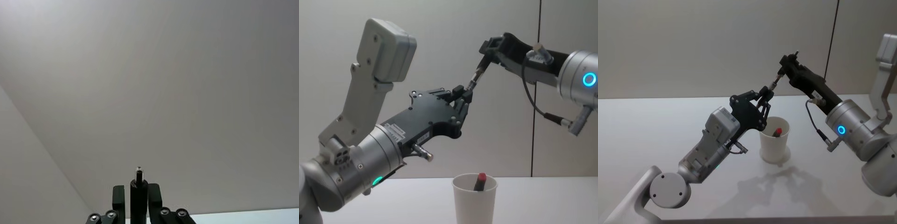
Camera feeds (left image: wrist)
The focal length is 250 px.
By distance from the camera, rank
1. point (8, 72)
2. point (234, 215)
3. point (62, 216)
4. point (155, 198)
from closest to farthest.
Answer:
1. point (155, 198)
2. point (234, 215)
3. point (8, 72)
4. point (62, 216)

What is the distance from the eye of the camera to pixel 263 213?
0.578 meters

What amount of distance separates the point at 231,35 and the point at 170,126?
248mm

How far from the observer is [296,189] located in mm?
530

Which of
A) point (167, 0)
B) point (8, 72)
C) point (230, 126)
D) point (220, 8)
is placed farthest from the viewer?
point (8, 72)

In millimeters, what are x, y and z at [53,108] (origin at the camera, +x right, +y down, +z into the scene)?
(-313, -11, 776)

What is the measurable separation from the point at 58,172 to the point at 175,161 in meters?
0.507

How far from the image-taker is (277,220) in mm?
544

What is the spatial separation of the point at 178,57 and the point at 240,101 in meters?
0.151

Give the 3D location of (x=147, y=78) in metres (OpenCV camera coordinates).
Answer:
(-0.004, -0.077, 0.567)

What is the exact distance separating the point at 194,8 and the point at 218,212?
20.03 inches

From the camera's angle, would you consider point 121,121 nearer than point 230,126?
No

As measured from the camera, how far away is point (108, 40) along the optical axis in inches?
22.38

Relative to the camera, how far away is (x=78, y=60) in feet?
2.091

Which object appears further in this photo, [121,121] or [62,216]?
[62,216]

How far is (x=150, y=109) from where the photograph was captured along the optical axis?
0.608 metres

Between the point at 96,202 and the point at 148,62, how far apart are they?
638 millimetres

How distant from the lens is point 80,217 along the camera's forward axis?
0.934m

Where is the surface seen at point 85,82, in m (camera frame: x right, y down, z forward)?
(-0.174, -0.080, 0.660)

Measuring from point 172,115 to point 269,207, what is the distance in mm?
307

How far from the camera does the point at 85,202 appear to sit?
3.162 feet

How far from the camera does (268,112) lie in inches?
18.94

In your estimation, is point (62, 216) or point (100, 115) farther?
point (62, 216)
